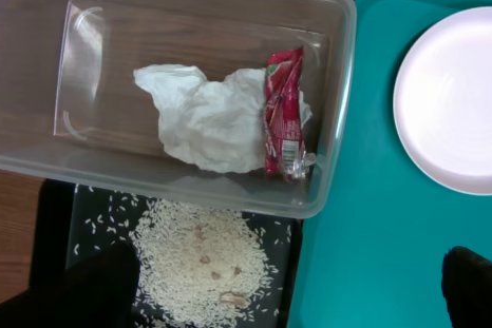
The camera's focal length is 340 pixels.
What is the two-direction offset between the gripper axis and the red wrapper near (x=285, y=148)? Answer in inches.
0.3in to the left, then 3.2in down
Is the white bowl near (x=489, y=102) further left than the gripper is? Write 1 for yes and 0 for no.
0
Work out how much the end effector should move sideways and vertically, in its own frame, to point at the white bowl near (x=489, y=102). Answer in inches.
8.1in to the right, then 2.1in down
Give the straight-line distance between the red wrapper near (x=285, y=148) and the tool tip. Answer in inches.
9.3in
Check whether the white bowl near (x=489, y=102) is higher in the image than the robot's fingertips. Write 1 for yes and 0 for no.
1
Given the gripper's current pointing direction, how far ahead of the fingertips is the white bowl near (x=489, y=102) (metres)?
0.267m
